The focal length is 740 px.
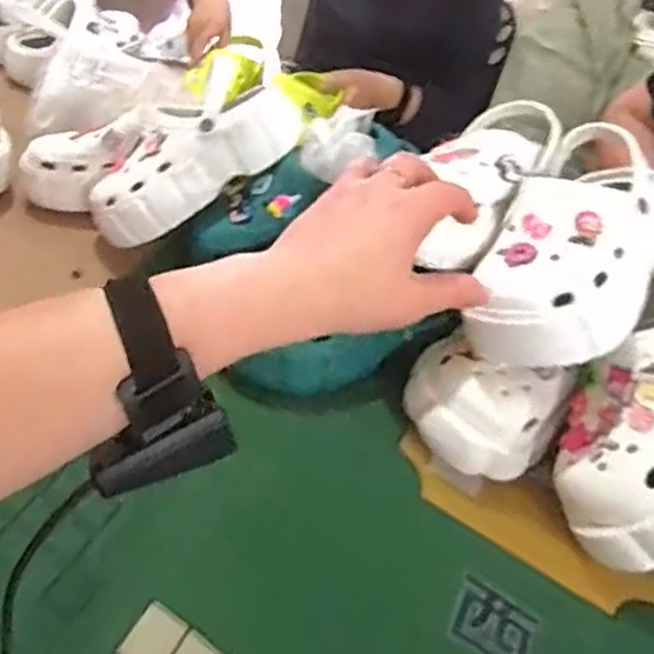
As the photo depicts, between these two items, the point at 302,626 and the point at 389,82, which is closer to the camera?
the point at 302,626

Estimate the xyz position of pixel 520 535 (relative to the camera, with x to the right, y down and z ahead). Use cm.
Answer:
(14.6, 15.3, 69.2)

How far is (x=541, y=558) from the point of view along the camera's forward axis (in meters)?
0.686

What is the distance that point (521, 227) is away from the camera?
0.683 metres

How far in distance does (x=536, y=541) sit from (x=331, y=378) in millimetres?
203

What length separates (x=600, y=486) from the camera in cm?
65.9

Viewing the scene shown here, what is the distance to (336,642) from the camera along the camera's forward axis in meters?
0.604

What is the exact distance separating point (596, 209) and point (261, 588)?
408 mm

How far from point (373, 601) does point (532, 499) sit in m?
0.177

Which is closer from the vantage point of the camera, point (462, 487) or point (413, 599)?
point (413, 599)

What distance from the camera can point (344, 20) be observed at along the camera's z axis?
1.303m

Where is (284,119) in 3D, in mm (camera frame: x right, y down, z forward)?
(-46, -225, 766)

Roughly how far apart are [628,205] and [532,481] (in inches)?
9.97

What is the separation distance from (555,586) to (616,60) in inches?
84.91

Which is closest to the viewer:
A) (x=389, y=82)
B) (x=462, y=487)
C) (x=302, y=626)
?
(x=302, y=626)

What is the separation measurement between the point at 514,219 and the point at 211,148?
0.299 metres

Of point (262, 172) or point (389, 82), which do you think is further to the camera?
point (389, 82)

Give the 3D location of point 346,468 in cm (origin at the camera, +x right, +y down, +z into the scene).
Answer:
(0.9, 10.8, 68.2)

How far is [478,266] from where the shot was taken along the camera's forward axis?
67.5 centimetres

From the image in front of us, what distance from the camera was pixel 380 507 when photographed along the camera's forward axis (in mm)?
669

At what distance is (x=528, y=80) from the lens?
2.449 m

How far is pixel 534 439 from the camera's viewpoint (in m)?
0.707

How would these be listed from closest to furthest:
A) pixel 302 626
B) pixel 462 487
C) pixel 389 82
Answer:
pixel 302 626
pixel 462 487
pixel 389 82
